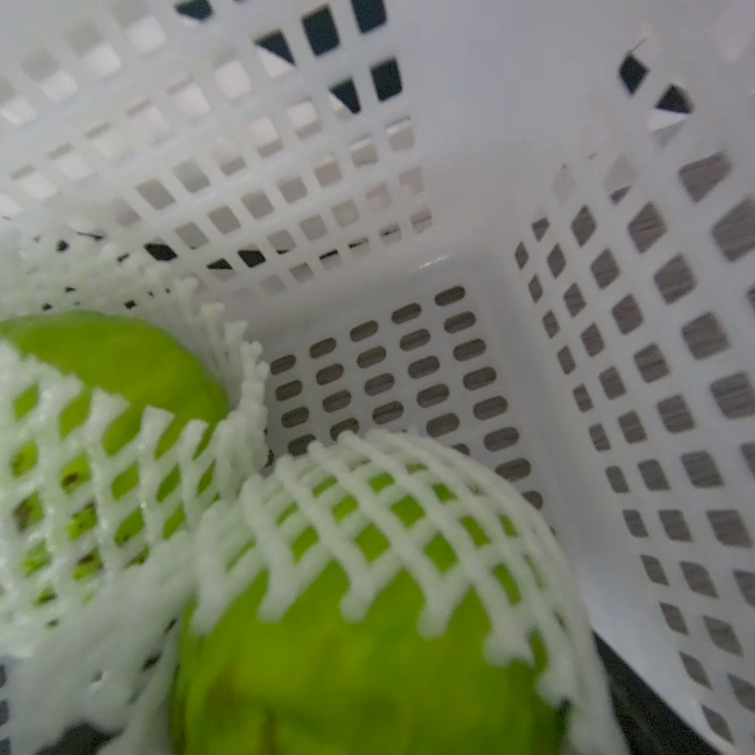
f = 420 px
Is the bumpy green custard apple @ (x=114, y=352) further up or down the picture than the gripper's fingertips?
up
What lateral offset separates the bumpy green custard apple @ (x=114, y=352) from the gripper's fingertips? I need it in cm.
5.6 cm to the left
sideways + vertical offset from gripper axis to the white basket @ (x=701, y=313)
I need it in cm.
5.3 cm to the right, 6.6 cm up
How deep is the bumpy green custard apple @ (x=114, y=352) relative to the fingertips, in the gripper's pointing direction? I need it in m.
0.018 m
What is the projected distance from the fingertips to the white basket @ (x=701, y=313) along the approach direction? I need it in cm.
0.5 cm
